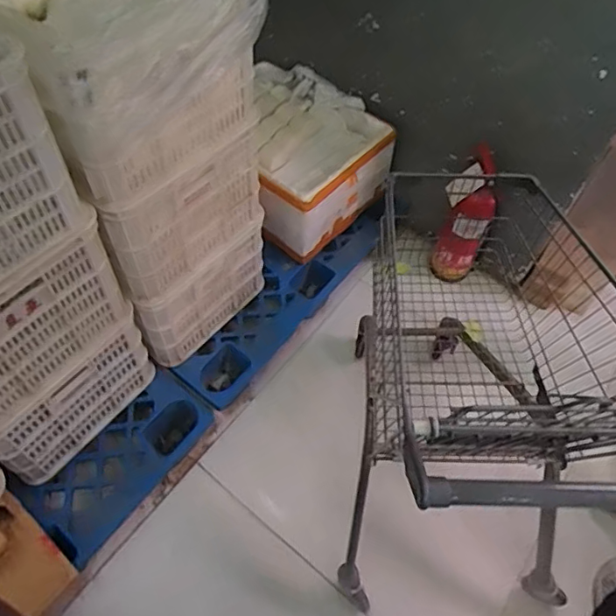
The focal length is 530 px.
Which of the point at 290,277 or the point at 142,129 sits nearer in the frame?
the point at 142,129

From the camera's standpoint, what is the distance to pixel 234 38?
877mm

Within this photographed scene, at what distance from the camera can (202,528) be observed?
140.4cm

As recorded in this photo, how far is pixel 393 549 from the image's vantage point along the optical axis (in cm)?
138.1

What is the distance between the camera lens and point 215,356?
1541 mm

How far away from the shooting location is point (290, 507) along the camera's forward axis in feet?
4.671

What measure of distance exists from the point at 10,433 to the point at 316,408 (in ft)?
2.547

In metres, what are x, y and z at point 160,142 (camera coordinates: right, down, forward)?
(-0.278, -0.312, 0.960)

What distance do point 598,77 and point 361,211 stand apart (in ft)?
2.467

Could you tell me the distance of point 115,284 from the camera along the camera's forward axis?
109.6cm

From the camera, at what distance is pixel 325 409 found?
5.018ft

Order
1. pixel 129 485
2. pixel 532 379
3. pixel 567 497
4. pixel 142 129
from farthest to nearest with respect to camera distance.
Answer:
pixel 129 485, pixel 532 379, pixel 142 129, pixel 567 497

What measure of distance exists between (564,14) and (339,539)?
1.395m

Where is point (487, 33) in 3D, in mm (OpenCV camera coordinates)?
(471, -724, 1366)

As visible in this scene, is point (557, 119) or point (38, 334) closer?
point (38, 334)

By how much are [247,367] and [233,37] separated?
94.4 centimetres

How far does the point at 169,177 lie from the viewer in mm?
990

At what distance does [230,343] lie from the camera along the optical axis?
1.560m

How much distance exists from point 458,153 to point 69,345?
120.5 cm

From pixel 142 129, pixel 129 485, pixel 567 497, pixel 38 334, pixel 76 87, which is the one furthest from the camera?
pixel 129 485

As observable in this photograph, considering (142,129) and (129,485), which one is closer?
(142,129)

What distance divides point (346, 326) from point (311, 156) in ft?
1.829

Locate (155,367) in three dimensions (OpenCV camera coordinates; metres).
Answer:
(-0.422, 0.160, 1.449)
